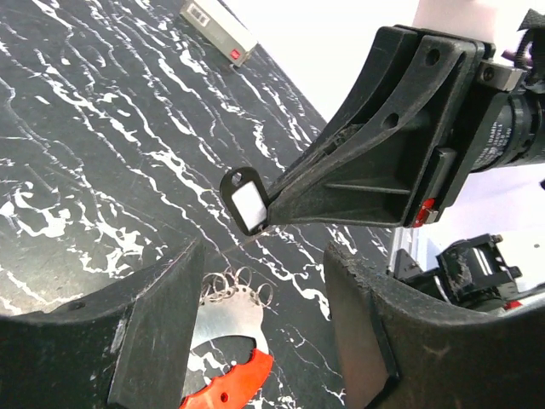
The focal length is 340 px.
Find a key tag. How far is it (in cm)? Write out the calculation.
Location: (243, 192)
Opposite edges: (228, 209), (265, 190)
Span in pixels = sqrt((265 - 228)**2 + (209 - 190)**2) = 42 px
Physical span ~ 2.2 cm
Depth = focal length * physical span / span in pixels = 340 * 2.2 / 42 = 17.8 cm
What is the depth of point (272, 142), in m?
0.481
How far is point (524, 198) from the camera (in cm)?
64.1
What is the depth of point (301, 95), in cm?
64.3
